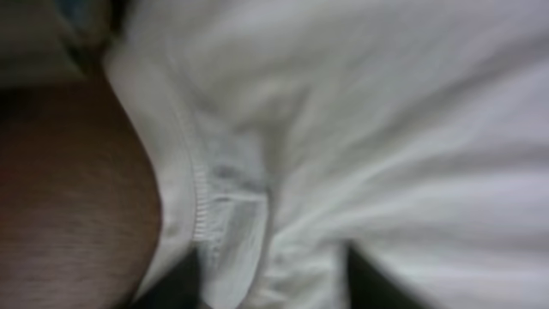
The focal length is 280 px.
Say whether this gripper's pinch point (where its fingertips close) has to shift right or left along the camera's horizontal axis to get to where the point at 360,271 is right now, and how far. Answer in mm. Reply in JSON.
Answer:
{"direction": "right", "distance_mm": 22}

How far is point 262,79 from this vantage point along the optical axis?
0.116m

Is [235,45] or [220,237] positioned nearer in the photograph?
[235,45]

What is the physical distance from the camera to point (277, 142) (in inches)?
4.96

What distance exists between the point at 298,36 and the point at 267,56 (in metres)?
0.015

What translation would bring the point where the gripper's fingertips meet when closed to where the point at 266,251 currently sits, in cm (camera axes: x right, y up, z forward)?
(-0.4, -1.6, 5.0)

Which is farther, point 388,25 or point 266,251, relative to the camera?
point 266,251

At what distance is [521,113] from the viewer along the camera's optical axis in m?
0.135

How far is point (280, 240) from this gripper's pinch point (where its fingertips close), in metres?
0.050

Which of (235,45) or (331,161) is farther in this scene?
(331,161)

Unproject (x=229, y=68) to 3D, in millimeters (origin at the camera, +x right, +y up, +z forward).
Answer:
(-19, 35, 113)

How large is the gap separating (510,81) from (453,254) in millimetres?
98

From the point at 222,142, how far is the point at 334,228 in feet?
0.239

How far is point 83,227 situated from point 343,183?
125mm

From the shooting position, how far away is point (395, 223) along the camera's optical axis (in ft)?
0.486

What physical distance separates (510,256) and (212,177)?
0.181m

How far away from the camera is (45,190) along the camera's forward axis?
121 millimetres

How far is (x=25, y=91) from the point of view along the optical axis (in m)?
0.107

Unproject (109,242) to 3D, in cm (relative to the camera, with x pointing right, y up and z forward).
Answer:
(-8.0, -4.2, 13.3)

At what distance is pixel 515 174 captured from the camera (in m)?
0.146

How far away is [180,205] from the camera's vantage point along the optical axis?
131 millimetres

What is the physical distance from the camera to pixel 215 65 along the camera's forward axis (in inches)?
4.42

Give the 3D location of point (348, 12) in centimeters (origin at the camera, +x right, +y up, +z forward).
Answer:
(2.9, 5.7, 11.1)

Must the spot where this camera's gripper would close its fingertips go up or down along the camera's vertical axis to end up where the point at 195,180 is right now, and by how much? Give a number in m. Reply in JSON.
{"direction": "up", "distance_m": 0.022}

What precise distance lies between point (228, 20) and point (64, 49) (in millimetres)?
63
